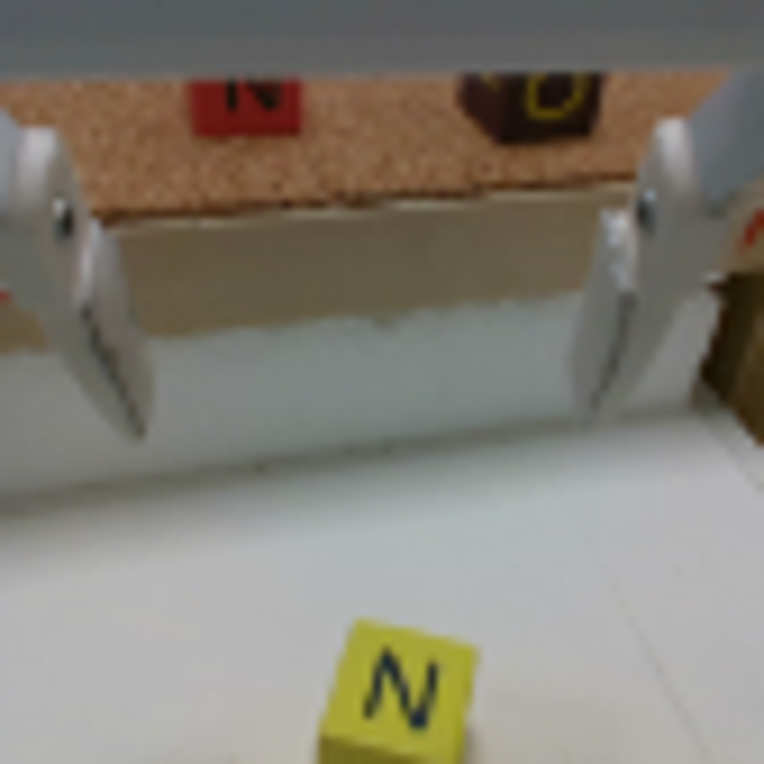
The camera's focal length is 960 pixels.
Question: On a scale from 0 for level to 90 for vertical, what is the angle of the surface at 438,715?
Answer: 3 degrees

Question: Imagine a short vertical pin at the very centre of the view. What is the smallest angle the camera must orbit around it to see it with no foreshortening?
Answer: 38 degrees

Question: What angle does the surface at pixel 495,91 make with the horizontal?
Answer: 89 degrees

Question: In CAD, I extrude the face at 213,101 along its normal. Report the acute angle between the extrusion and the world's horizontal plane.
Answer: 1 degree

